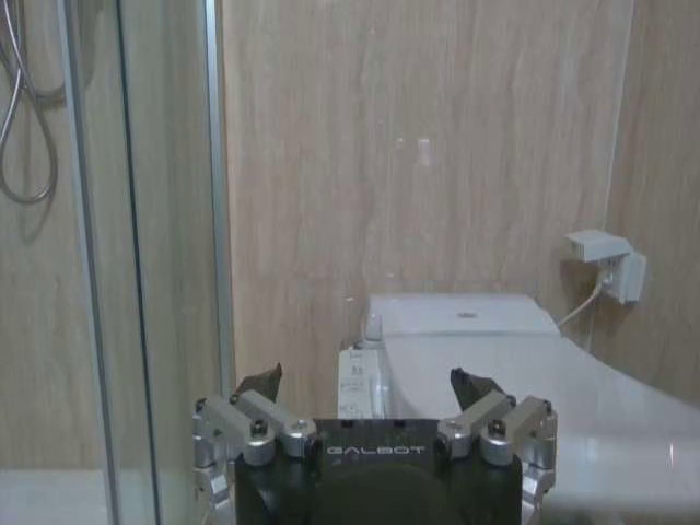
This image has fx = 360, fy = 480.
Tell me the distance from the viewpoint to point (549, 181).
about 990 mm
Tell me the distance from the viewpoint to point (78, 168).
about 563 mm
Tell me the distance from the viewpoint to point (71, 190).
about 934 mm
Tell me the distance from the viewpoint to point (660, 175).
about 846 mm
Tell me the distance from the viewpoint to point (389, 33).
about 910 mm
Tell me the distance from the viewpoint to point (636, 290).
about 896 mm
